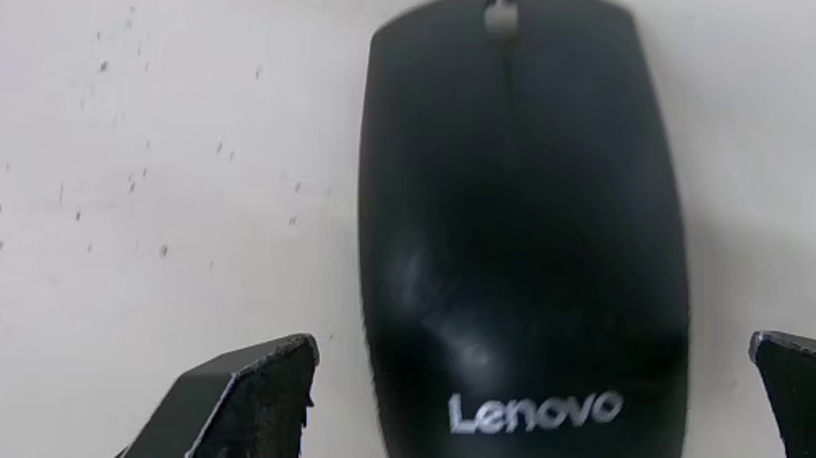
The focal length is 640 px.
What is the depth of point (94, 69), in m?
0.140
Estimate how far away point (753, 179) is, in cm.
12.2
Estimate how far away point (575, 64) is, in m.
0.115
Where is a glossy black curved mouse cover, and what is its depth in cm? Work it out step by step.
Location: (523, 257)
Edges: (361, 287), (683, 259)
Size in the image = sqrt((683 - 361)^2 + (287 - 259)^2) = 323 px
Real size ≈ 5.4 cm
Distance from the camera = focal length * real size / size in the image = 640 * 5.4 / 323 = 10.7 cm
